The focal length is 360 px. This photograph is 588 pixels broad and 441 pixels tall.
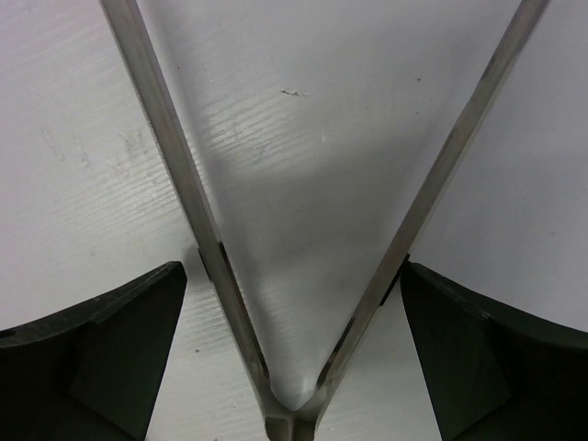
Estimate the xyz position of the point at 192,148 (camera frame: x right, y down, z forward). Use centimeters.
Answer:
(-3.9, -2.8, 14.3)

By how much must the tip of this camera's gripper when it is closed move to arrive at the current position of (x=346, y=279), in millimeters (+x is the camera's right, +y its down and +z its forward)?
(24, 5, 5)

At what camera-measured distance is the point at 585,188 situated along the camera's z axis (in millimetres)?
139

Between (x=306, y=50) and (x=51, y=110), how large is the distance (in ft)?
0.339

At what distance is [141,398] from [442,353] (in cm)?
9.2

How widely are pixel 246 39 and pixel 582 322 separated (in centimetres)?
18.0

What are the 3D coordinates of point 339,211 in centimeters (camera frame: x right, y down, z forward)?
(2.0, -0.3, 14.6)

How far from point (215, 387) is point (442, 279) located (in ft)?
0.382

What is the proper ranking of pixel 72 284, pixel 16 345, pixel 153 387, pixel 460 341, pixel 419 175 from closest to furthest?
pixel 16 345, pixel 460 341, pixel 153 387, pixel 419 175, pixel 72 284

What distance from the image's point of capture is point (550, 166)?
13.8 centimetres

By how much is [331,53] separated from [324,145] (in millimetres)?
33

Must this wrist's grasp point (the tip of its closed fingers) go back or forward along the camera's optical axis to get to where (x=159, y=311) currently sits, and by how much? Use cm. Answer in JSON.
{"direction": "back", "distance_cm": 2.5}

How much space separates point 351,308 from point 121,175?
11.1 centimetres

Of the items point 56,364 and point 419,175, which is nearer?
point 56,364

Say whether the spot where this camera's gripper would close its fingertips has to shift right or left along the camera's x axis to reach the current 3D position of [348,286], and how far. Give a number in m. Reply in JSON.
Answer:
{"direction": "right", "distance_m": 0.025}

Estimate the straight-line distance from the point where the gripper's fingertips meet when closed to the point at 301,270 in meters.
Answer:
0.006

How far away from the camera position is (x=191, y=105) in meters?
0.139

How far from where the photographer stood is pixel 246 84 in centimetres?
13.6

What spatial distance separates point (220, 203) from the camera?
5.84 inches

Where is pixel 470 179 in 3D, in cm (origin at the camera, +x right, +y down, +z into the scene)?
(7.0, -1.5, 14.0)

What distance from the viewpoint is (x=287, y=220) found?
0.148 m

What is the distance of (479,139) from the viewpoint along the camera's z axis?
136 mm

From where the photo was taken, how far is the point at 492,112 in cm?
13.4

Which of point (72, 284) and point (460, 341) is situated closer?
point (460, 341)

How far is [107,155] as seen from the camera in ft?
0.479

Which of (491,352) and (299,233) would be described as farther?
(299,233)

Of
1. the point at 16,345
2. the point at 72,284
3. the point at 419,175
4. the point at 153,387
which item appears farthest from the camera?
the point at 72,284
